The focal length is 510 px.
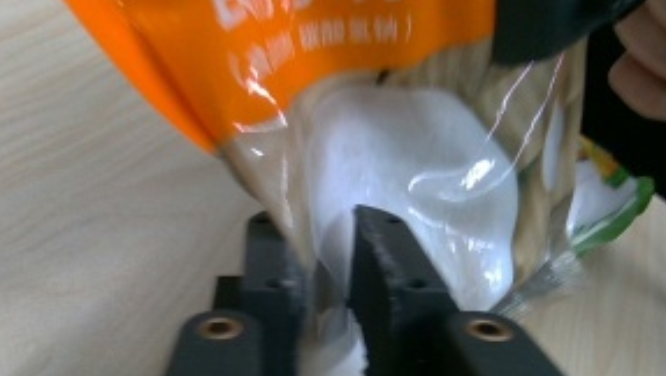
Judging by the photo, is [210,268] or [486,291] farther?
[210,268]

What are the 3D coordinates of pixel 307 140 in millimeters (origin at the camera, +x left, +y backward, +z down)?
(5, -97, -9)

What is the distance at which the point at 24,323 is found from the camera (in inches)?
5.01

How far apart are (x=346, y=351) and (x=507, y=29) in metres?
0.079

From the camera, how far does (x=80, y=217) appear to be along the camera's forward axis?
0.156 meters

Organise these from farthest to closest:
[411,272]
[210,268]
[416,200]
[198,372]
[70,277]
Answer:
1. [210,268]
2. [70,277]
3. [416,200]
4. [411,272]
5. [198,372]

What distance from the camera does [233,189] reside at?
19.5cm

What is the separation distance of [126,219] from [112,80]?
0.235 ft

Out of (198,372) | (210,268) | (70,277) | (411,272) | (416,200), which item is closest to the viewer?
(198,372)

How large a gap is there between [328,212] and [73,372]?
0.086 meters

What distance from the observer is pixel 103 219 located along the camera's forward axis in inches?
6.27

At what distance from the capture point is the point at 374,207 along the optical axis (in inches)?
4.14

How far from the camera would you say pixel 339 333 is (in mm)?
99

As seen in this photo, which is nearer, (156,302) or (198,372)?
(198,372)

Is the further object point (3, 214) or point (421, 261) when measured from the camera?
point (3, 214)

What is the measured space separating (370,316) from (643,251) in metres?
0.283

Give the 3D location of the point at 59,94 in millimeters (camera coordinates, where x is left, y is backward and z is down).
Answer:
(105, -185, -36)

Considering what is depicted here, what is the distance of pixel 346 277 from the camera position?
102 mm

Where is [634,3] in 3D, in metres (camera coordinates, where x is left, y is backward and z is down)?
(-0.067, -0.122, -0.041)

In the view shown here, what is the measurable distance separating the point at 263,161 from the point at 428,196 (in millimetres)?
41

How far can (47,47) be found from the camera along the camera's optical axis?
7.82 inches

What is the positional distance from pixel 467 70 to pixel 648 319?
21.0cm

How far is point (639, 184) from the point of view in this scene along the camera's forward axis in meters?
0.259
